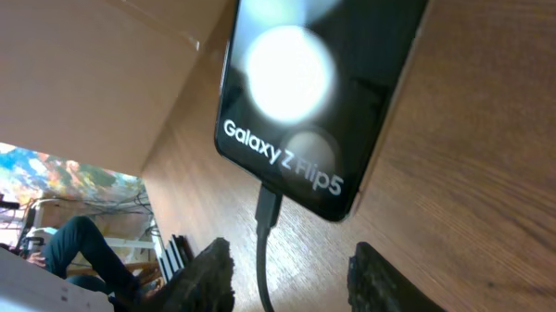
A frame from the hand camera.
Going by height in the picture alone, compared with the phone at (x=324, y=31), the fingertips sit lower.
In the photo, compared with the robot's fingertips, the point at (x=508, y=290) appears lower.
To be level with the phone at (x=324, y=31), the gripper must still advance 3.0 cm.
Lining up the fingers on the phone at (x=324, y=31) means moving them 1.0 cm right and 6.4 cm up.
